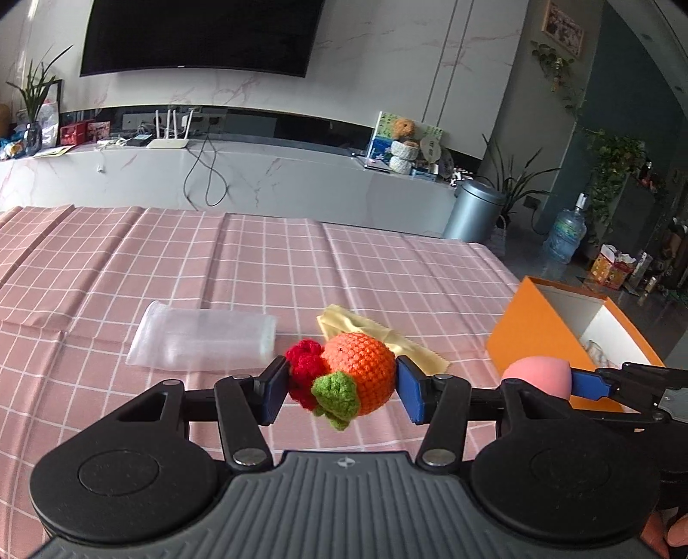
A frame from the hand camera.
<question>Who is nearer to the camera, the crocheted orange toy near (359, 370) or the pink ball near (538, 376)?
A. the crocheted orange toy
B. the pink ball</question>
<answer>A</answer>
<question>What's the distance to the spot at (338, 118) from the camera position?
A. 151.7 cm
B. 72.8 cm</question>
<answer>A</answer>
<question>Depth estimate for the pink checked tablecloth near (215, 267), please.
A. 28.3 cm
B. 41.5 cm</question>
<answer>B</answer>
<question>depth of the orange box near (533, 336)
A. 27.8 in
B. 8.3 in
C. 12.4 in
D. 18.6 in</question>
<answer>C</answer>
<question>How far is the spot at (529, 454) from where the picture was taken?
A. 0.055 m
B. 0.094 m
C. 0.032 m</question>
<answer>A</answer>
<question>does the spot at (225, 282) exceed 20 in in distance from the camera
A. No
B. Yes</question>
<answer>A</answer>
